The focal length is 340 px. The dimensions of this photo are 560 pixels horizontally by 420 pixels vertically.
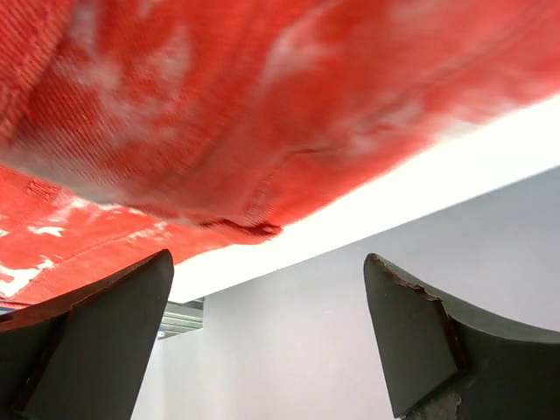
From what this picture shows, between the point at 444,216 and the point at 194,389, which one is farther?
the point at 194,389

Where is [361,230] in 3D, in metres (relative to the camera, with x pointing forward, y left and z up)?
(0.207, -0.049, -0.009)

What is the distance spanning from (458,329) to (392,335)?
43mm

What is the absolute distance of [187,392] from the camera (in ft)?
1.167

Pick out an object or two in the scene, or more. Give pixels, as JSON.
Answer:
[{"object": "blurred waist hem", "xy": [245, 229]}]

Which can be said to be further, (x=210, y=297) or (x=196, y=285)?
(x=210, y=297)

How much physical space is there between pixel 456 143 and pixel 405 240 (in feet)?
0.387

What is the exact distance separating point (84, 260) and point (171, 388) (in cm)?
24.4

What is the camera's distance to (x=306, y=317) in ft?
0.925

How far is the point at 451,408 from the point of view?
7.7 cm

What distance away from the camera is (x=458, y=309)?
8.2 centimetres

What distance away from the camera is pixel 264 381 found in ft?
0.957

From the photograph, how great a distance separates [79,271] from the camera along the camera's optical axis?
0.205m

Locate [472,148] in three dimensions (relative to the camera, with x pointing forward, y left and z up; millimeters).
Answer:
(139, -79, 27)

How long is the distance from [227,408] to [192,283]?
126 millimetres

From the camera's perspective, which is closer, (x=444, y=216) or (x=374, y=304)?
(x=374, y=304)

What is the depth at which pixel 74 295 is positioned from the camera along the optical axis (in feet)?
0.291

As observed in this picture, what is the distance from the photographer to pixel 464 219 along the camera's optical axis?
0.218m
